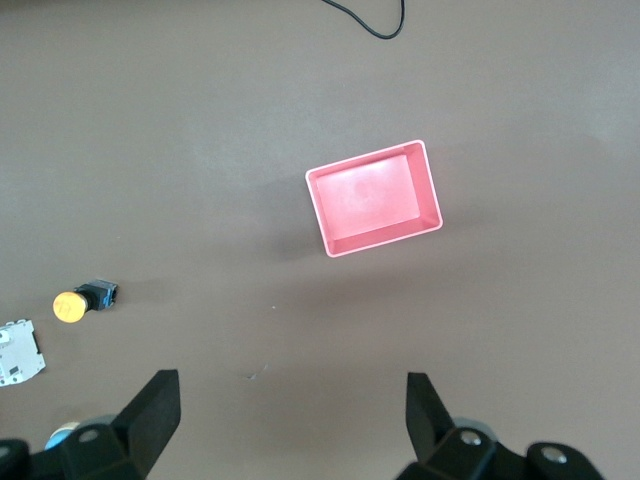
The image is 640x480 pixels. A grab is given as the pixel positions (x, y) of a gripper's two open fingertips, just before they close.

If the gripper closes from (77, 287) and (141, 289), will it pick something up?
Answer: No

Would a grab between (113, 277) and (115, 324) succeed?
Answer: No

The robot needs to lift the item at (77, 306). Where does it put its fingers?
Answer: [[72, 280], [95, 319]]

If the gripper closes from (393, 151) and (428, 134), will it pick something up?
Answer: No

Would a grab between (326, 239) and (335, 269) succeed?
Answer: No

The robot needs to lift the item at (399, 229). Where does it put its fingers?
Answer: [[392, 218], [401, 248]]

